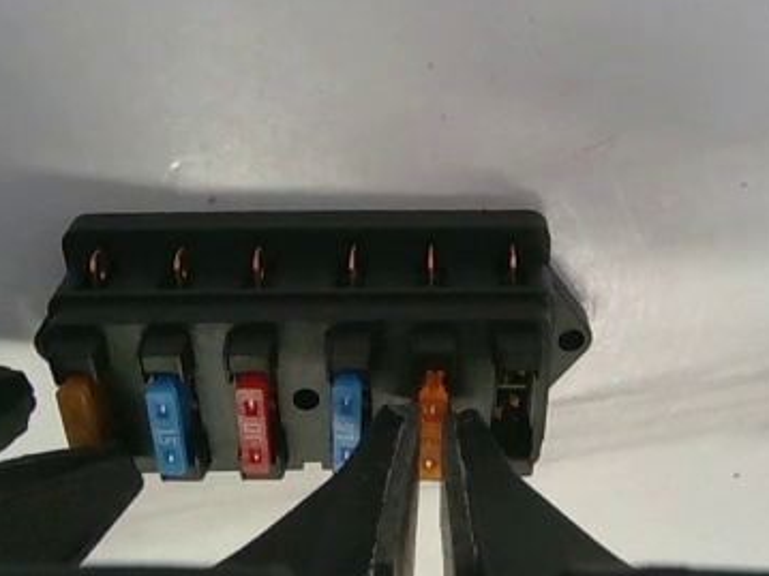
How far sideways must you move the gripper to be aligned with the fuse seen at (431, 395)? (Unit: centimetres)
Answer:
0.3 centimetres right
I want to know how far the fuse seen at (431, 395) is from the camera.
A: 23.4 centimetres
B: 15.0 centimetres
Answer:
B
